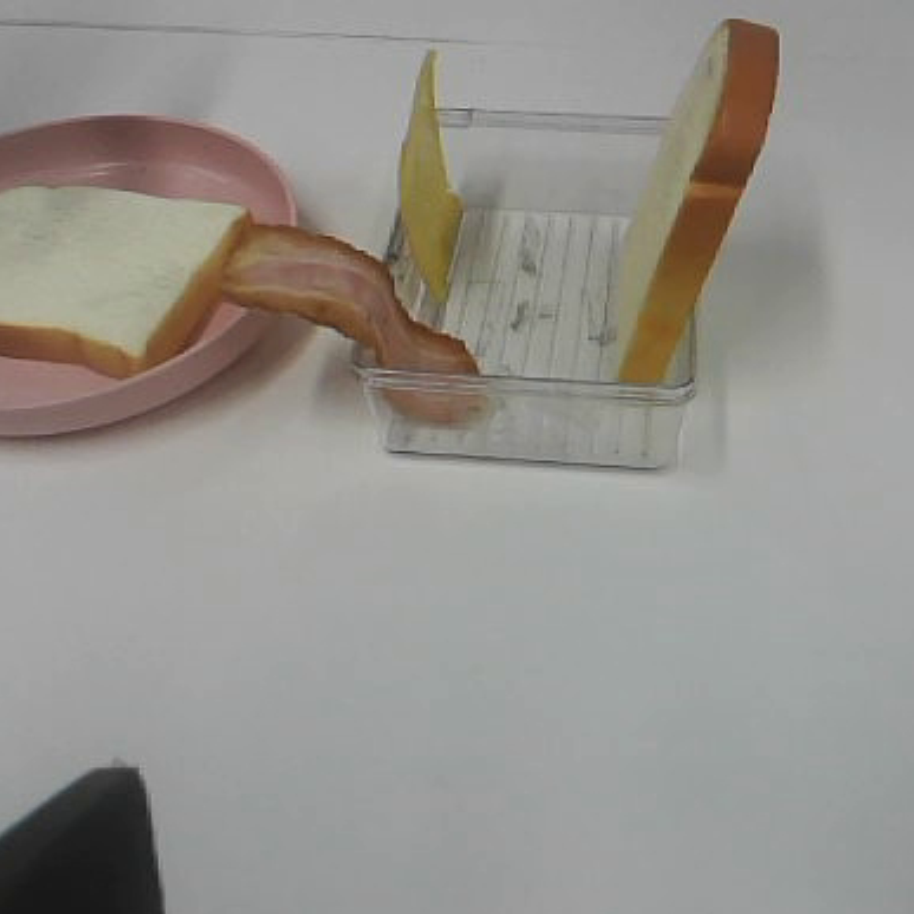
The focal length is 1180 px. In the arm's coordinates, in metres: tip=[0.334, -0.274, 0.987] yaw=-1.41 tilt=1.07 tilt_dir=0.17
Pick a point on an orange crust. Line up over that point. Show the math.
Orange crust: pixel (740, 128)
Going straight down, the gripper lands: below the picture
Gap right in the picture ≈ 0.071 m
Gap up in the picture ≈ 0.310 m
Picture right, in the arm's axes = (cos(yaw), sin(yaw)) = (cos(-1.41), sin(-1.41)) = (0.160, -0.987)
Picture up, in the arm's axes = (-sin(yaw), cos(yaw)) = (0.987, 0.160)
Move = gap right × picture right + gap up × picture up = 0.071 × (0.160, -0.987) + 0.310 × (0.987, 0.160) = (0.317, -0.020) m
Goal = tip + move = (0.334, -0.274) + (0.317, -0.020) = (0.651, -0.294) m
Distance to move = √(0.317² + (-0.020)²) = 0.318 m
Already lined up (within 0.02 m)? 0.318 ≥ 0.02, so no
